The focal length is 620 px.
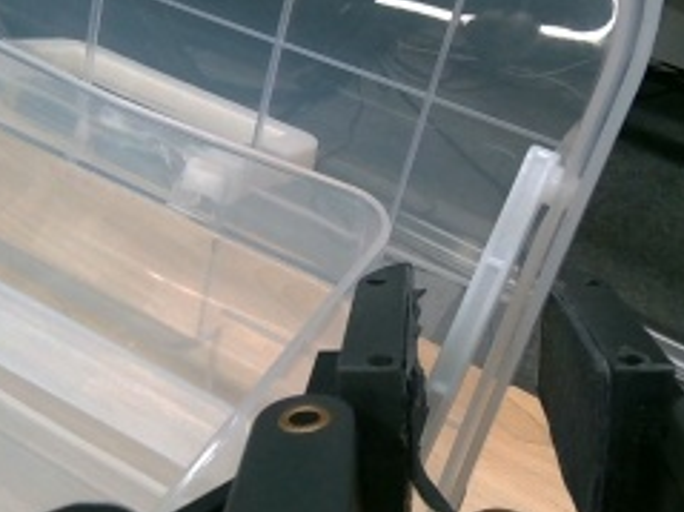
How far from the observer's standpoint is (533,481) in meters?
0.281

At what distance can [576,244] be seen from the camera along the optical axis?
1274 millimetres

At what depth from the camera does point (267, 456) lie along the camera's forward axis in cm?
6.5

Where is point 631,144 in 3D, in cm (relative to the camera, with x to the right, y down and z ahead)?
(73.3, -28.5, 150.0)

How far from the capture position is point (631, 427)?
0.070 meters

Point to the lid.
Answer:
(596, 144)

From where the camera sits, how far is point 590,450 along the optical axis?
2.95 inches

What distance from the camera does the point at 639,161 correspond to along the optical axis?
1.455m

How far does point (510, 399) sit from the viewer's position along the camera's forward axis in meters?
0.310

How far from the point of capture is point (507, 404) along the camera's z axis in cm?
30.7

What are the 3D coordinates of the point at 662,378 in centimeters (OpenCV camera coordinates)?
(3.8, 1.5, 6.9)
